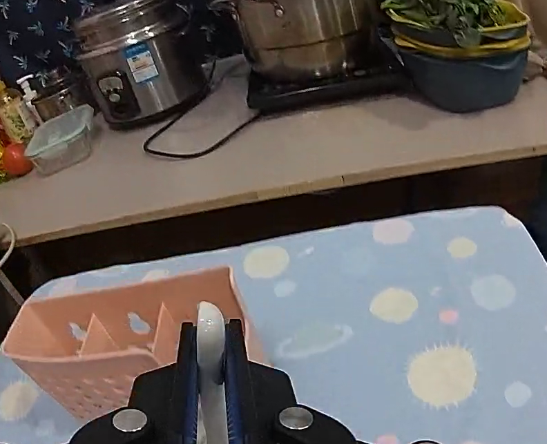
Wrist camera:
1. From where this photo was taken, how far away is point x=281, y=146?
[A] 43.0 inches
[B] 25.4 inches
B
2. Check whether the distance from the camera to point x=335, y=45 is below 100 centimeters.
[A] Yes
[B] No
A
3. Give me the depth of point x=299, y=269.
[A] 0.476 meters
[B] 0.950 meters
A
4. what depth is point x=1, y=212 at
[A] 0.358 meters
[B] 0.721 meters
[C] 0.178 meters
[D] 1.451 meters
B
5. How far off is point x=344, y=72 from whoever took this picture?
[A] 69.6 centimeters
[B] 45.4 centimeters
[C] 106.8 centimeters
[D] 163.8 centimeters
A
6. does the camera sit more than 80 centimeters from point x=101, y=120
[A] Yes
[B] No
A
